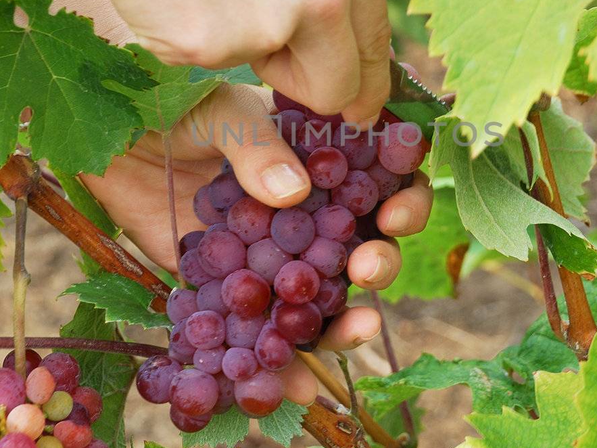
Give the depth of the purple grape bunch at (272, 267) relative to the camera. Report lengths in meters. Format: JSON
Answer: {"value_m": 0.554}
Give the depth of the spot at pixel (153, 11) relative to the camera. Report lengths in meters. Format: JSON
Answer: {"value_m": 0.482}
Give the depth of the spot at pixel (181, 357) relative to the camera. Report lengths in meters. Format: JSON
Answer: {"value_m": 0.553}
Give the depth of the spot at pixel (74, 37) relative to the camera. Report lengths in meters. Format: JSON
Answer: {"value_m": 0.541}
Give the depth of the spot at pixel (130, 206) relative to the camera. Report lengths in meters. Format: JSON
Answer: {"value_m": 0.668}
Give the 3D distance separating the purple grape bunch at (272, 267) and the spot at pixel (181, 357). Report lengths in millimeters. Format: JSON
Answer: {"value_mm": 47}
